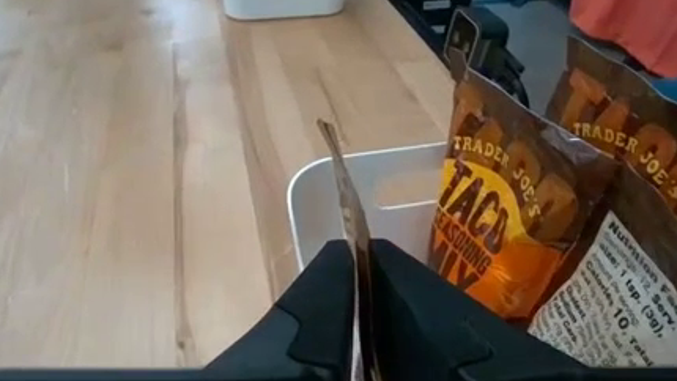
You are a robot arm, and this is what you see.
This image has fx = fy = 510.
Input: If you stretched a string from the spot at pixel [128, 184] straight to the spot at pixel [71, 205], how long would it be?
Output: roughly 35 millimeters
Input: depth from camera for the spot at pixel [584, 183]
Output: Close to 160 millimeters.
Input: depth of the spot at pixel [8, 229]
Output: That's 276 millimeters.
